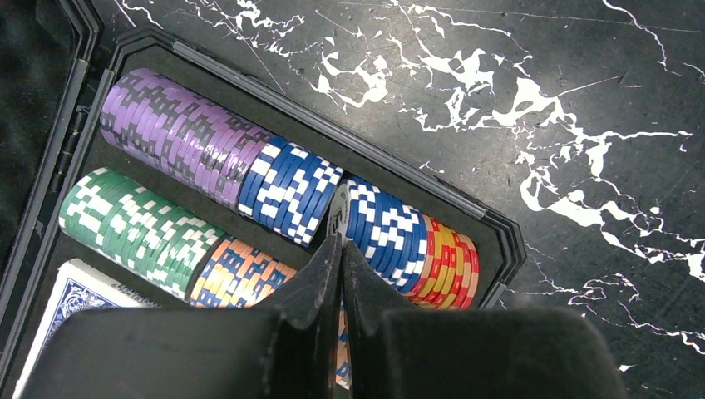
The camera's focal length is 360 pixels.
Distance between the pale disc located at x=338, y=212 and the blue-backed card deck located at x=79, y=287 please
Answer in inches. Around 5.4 inches.
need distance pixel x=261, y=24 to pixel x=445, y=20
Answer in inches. Looks like 4.0 inches.
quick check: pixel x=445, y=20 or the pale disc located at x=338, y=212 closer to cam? It's the pale disc located at x=338, y=212.
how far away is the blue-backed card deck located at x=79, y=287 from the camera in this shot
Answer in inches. The blue-backed card deck located at x=79, y=287 sits about 6.9 inches away.
